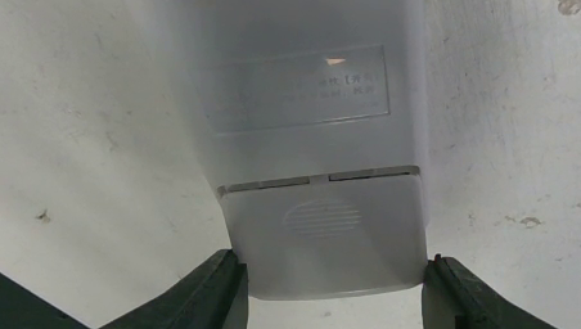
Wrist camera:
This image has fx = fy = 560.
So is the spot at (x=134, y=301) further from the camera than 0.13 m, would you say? yes
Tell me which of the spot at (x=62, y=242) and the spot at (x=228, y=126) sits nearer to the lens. Comparing the spot at (x=62, y=242) with the spot at (x=228, y=126), the nearer to the camera is the spot at (x=228, y=126).
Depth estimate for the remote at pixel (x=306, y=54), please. From the viewpoint of this photo, the remote at pixel (x=306, y=54) is 0.106 m away.
